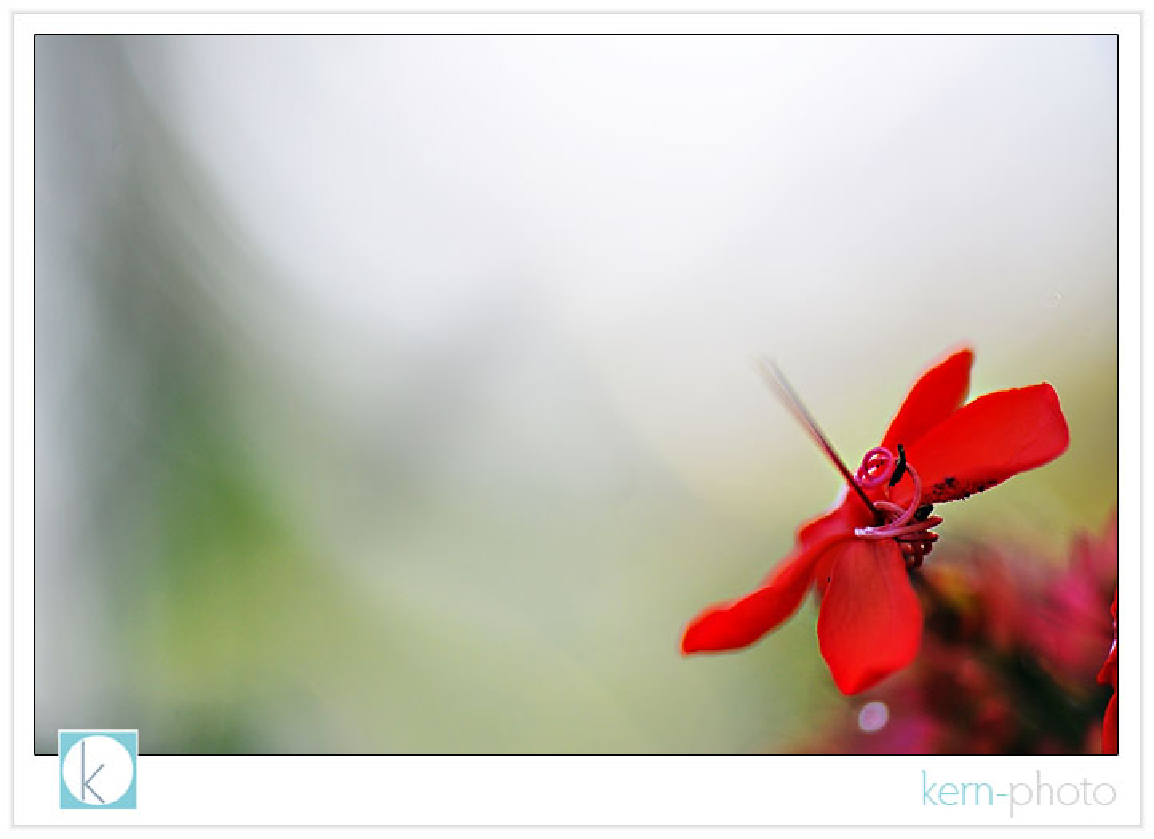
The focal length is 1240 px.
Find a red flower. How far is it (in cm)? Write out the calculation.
Position in the image: (892, 524)
Edges: (691, 652), (1039, 384)
Size in pixels = sqrt((1039 - 691)^2 + (652 - 384)^2) = 439 px
Real size: about 3.2 cm
Distance from the camera = focal length * real size / size in pixels = 1240 * 3.2 / 439 = 9.0 cm
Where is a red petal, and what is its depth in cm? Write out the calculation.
Position in the image: (986, 443)
Edges: (894, 489), (1060, 408)
Size in pixels = sqrt((1060 - 894)^2 + (489 - 408)^2) = 185 px
Real size: about 1.3 cm
Distance from the camera = focal length * real size / size in pixels = 1240 * 1.3 / 185 = 8.7 cm
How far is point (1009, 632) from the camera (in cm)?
10.1
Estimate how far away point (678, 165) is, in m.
0.134
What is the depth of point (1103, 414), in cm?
12.2
